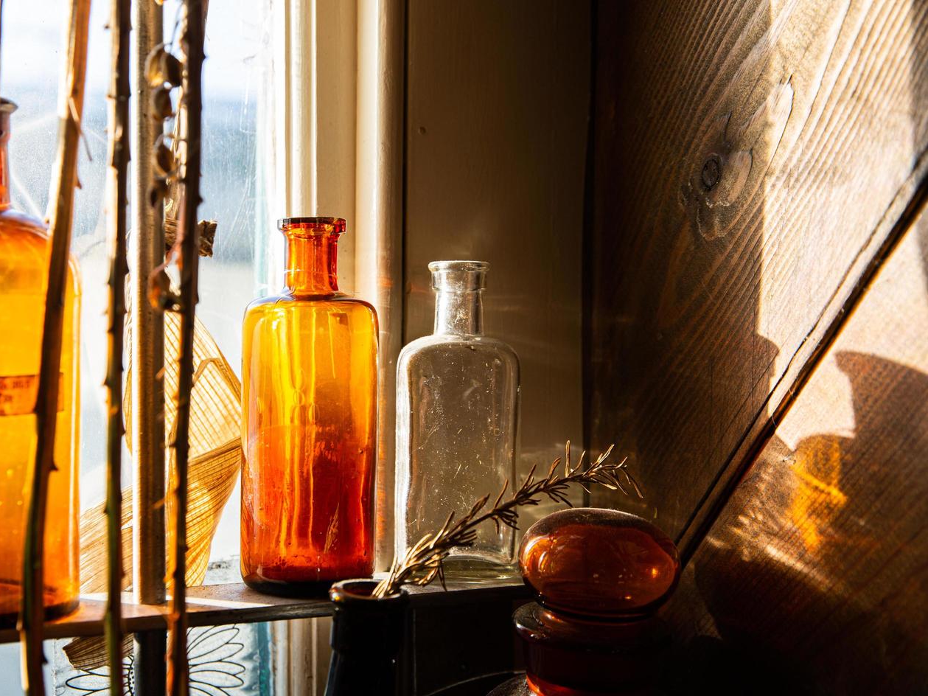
> Checking: how far is the rosemary sprig at column 503, row 514 from my camera right now in millimetres?
515 mm
